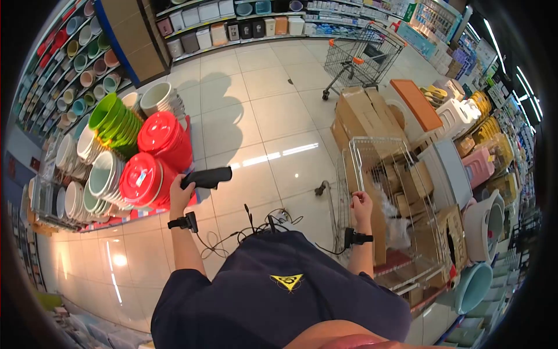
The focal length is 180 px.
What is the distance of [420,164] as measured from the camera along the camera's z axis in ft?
3.948

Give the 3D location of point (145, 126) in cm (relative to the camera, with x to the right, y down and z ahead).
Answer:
(-92.0, -28.3, 99.1)

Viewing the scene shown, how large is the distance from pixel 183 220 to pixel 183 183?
12.4 centimetres

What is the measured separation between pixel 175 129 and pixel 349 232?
1.171 metres

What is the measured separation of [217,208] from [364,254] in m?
1.272

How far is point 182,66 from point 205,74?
0.636 m

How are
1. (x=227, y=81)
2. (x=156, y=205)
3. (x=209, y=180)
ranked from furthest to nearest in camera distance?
1. (x=227, y=81)
2. (x=156, y=205)
3. (x=209, y=180)

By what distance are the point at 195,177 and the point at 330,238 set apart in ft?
3.716

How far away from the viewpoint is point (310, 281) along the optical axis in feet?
0.816

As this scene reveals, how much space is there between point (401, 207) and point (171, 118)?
183.4 centimetres

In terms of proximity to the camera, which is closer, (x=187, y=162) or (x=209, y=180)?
(x=209, y=180)

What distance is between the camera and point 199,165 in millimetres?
1579

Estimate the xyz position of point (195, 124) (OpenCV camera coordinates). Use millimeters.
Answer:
(-879, -464, 1794)

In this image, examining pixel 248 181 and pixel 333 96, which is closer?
pixel 248 181

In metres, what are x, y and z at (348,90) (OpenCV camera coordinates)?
(0.646, -0.673, 1.381)

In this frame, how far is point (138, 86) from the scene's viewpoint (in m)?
2.058

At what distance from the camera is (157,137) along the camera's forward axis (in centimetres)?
102.3

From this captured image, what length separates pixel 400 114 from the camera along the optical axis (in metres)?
1.273

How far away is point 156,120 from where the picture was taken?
3.292 feet

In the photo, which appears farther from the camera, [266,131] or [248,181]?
[266,131]

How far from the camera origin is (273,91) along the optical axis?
1.944 metres

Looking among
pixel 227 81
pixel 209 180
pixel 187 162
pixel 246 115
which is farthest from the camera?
pixel 227 81

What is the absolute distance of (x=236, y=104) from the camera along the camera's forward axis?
1934 mm
